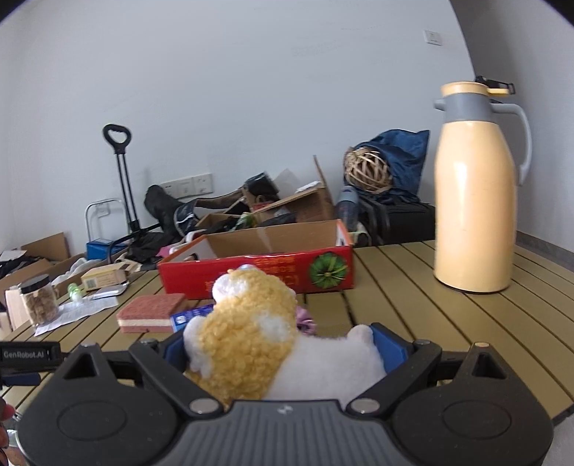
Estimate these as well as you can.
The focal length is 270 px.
Going by depth from the camera, is the fluffy yellow-and-white plush toy located at column 248, row 327 the nearer one relative to the spot at pixel column 333, row 336?
Yes
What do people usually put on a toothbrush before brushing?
Toothpaste
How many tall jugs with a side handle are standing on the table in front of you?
There is one tall jug with a side handle.
Let me know the depth of the spot at pixel column 373, row 127. A rough figure will do.
Around 45 inches
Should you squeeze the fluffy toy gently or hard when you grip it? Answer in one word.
Gently
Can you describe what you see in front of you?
A fluffy yellow-and-white plush toy is at your black gripper, with a slatted table behind it holding a red box, a cream-coloured jug and assorted clutter.
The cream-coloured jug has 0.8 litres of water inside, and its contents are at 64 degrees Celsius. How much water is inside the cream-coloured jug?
The jug has 0.8 litres of water inside.
Less than 20 inches from the camera: is that where the red cardboard box located at column 279, row 264 is?
Yes
